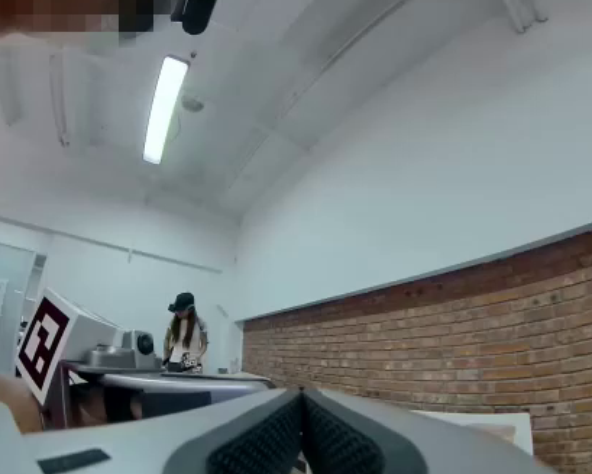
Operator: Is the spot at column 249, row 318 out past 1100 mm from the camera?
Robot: yes
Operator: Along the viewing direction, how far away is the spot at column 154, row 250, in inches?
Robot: 111.8
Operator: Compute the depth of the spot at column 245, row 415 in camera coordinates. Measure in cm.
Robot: 6.5
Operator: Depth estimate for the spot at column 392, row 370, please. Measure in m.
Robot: 1.100
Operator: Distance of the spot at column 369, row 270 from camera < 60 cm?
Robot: no
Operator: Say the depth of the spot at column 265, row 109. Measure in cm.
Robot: 231.4
